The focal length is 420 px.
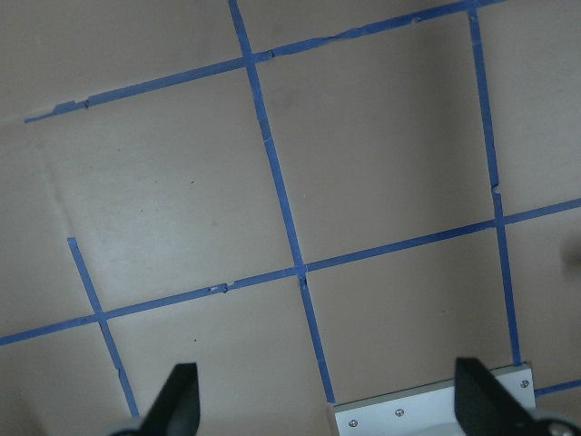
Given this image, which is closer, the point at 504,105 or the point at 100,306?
the point at 504,105

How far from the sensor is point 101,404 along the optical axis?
0.532m

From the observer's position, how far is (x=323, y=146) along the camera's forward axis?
466mm

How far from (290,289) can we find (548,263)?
1.024 ft

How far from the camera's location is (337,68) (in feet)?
1.467

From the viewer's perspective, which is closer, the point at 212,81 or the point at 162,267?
the point at 212,81

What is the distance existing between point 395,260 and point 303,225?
4.62 inches

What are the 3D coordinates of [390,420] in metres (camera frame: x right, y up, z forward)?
(0.122, -0.264, 0.540)

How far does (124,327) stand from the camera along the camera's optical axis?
1.669 ft

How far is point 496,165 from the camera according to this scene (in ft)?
1.561

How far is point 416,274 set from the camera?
50.3 cm

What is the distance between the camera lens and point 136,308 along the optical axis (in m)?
0.504

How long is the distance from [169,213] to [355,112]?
23.7 cm

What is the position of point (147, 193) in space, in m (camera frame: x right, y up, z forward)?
(-0.167, 0.025, 0.472)

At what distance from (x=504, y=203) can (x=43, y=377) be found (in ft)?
1.964

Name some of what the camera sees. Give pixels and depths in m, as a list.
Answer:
- white base plate (426,413): 0.538 m

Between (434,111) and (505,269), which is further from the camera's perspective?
(505,269)

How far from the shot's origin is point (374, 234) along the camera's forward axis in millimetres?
491
